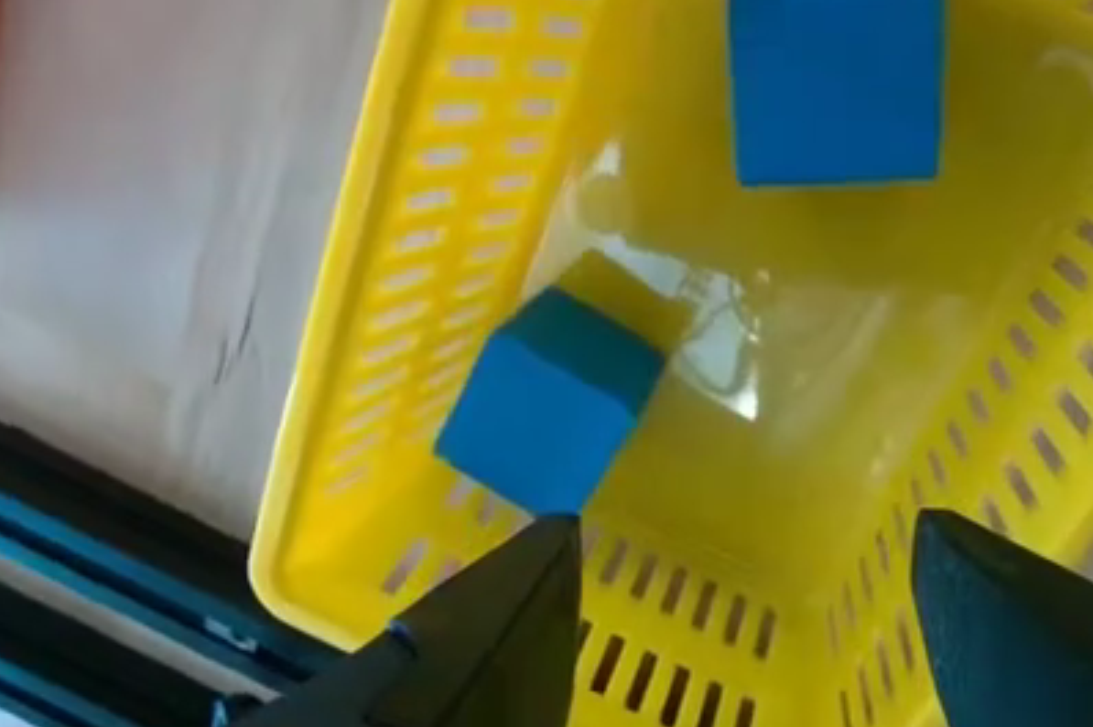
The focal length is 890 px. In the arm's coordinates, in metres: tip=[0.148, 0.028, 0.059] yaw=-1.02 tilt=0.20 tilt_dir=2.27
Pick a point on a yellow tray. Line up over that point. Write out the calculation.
Yellow tray: pixel (954, 341)
Going straight down, the gripper lands at: (804, 359)
Error right in the picture: about 0.029 m
Error up in the picture: about 0.006 m
Picture right, in the arm's axes = (cos(yaw), sin(yaw)) = (cos(-1.02), sin(-1.02)) = (0.523, -0.852)
Picture up, in the arm's axes = (-sin(yaw), cos(yaw)) = (0.852, 0.523)
Move = error right * picture right + error up * picture up = 0.029 * (0.523, -0.852) + 0.006 * (0.852, 0.523) = (0.020, -0.022) m
New position = tip + move = (0.148, 0.028) + (0.020, -0.022) = (0.168, 0.006) m
Length of the move = sqrt(0.020^2 + (-0.022)^2) = 0.030 m
Lined up already (within 0.02 m)? 0.030 >= 0.02, so no
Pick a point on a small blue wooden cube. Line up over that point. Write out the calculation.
Small blue wooden cube: pixel (838, 34)
Going straight down, the gripper lands at: (804, 359)
Error right in the picture: about 0.005 m
Error up in the picture: about 0.060 m
Picture right, in the arm's axes = (cos(yaw), sin(yaw)) = (cos(-1.02), sin(-1.02)) = (0.523, -0.852)
Picture up, in the arm's axes = (-sin(yaw), cos(yaw)) = (0.852, 0.523)
Move = error right * picture right + error up * picture up = 0.005 * (0.523, -0.852) + 0.060 * (0.852, 0.523) = (0.054, 0.027) m
New position = tip + move = (0.148, 0.028) + (0.054, 0.027) = (0.202, 0.055) m
Length of the move = sqrt(0.054^2 + 0.027^2) = 0.060 m
Lined up already (within 0.02 m)? 0.060 >= 0.02, so no
